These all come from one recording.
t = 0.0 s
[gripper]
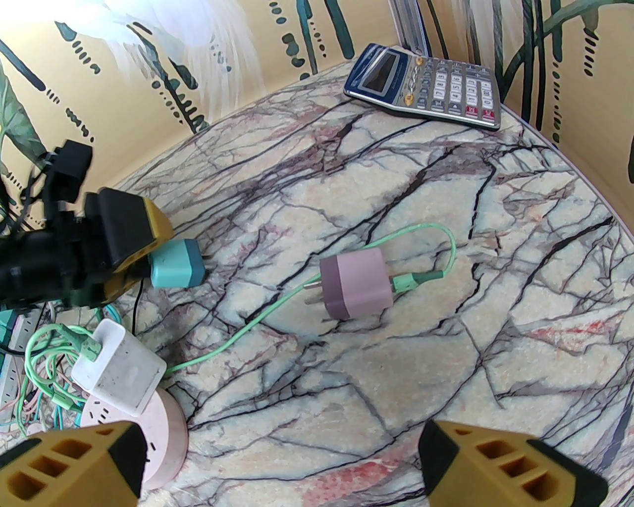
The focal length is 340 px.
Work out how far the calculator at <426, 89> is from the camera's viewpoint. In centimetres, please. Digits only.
31.3
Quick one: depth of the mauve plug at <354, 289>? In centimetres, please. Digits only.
21.5
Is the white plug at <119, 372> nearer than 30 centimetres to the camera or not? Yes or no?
Yes
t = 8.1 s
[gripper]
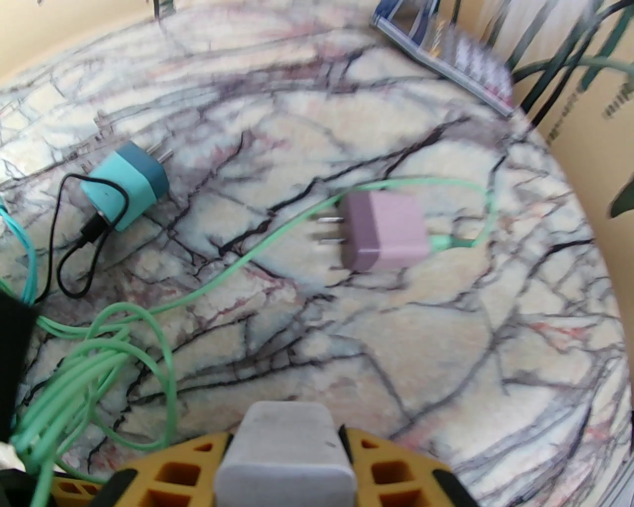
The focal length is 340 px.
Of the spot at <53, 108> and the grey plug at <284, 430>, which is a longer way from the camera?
spot at <53, 108>
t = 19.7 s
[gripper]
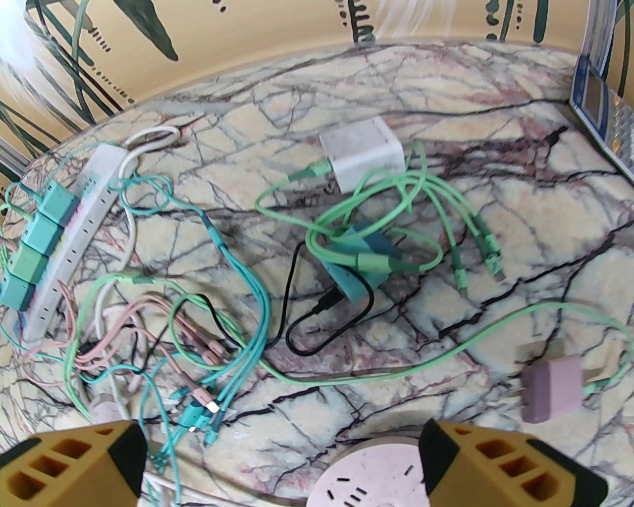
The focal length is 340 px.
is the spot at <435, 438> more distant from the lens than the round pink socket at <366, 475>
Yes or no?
No
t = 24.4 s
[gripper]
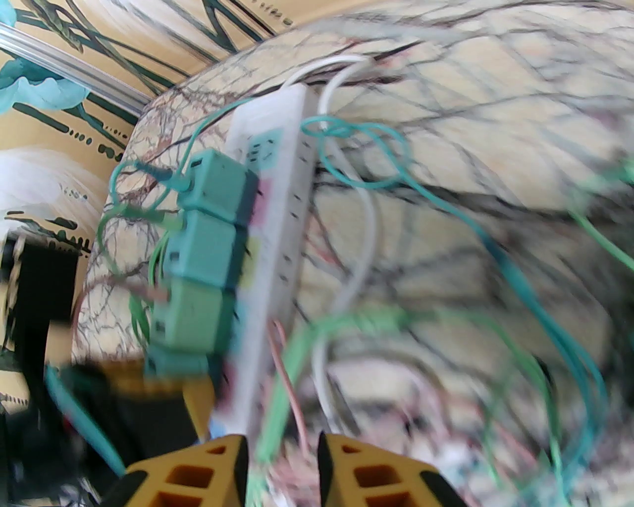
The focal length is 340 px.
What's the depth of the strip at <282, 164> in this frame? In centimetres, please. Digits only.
21.8
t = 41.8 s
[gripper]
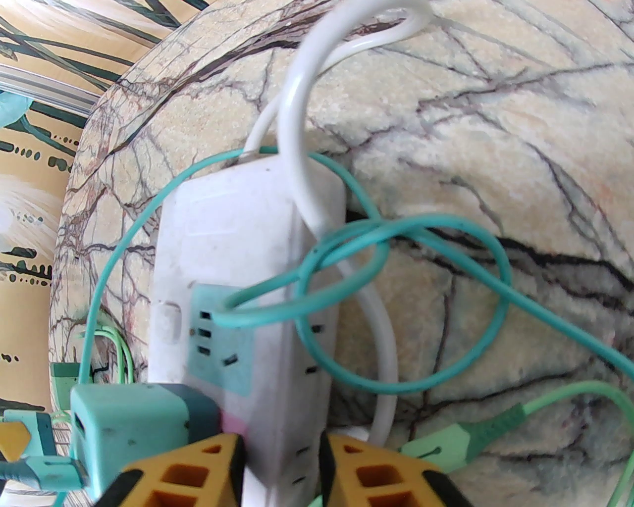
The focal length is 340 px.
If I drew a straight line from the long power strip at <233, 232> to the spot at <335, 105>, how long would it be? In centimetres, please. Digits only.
7.0
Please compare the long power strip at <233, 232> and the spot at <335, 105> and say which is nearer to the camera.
long power strip at <233, 232>
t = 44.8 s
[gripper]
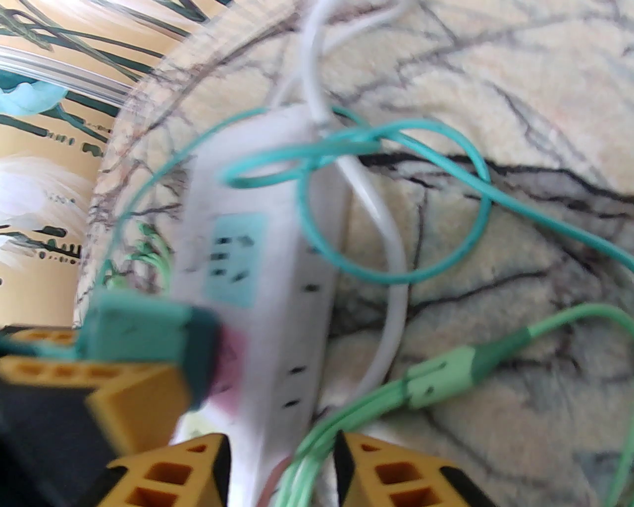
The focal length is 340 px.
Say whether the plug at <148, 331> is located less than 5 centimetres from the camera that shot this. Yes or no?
No
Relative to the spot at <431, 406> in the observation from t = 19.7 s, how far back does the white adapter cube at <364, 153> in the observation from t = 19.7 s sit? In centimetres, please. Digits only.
4.3
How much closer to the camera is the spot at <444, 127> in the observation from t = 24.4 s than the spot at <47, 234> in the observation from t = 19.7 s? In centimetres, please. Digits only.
13.3
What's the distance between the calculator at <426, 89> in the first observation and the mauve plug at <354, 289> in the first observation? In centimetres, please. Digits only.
25.7
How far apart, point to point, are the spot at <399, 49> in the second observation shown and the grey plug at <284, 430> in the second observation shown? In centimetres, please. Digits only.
36.0
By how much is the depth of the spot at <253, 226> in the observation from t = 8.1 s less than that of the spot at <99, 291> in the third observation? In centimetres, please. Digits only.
12.2
